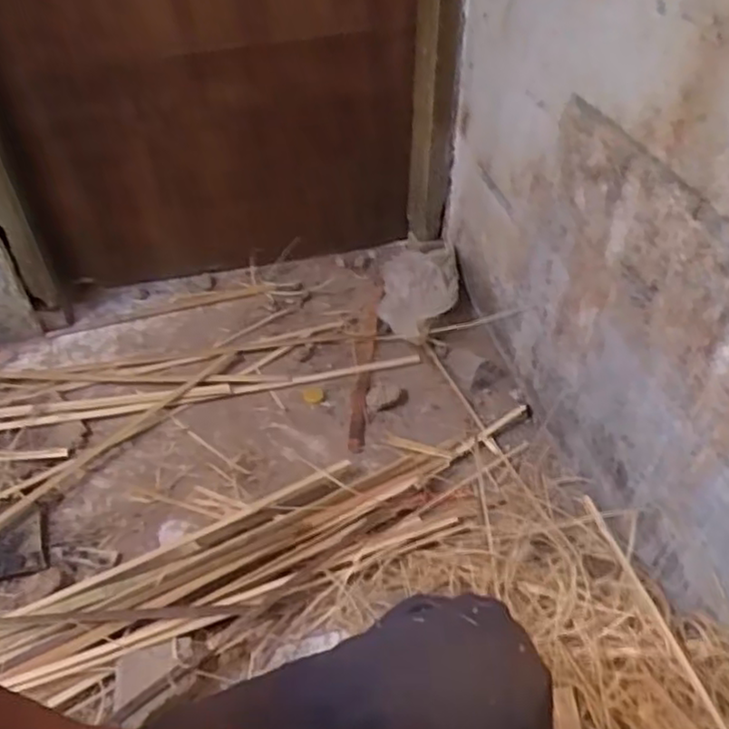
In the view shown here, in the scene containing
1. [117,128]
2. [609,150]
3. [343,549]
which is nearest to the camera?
[609,150]

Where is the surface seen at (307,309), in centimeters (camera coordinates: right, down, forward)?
(-12.1, -11.7, 148.6)

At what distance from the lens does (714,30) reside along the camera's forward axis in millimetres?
720

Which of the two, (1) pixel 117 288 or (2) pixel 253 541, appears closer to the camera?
(2) pixel 253 541

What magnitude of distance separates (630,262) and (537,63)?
38.5 cm

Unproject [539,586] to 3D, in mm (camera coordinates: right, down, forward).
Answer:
(258, 327, 1026)

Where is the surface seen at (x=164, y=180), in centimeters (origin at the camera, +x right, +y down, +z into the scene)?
(-41.2, -37.8, 143.2)

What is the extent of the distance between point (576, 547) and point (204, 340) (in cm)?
82.9

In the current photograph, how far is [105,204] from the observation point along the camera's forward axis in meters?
1.414

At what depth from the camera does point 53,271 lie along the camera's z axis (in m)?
1.408

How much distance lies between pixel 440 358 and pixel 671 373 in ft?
1.785

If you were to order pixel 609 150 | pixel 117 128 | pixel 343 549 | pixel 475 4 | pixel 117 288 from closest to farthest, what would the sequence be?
1. pixel 609 150
2. pixel 343 549
3. pixel 475 4
4. pixel 117 128
5. pixel 117 288

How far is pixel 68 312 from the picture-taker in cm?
145.6

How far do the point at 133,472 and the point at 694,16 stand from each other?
1.052 metres

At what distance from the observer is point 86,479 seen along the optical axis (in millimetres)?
1200

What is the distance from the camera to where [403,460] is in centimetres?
119.4

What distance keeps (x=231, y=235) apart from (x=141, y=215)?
0.641 feet

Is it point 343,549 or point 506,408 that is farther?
point 506,408

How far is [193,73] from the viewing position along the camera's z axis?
51.11 inches

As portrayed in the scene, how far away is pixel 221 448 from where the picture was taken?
1.246 metres

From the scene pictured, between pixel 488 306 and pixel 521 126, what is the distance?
0.372 meters

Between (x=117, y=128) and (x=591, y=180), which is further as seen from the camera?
(x=117, y=128)

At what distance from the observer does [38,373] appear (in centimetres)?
136.4
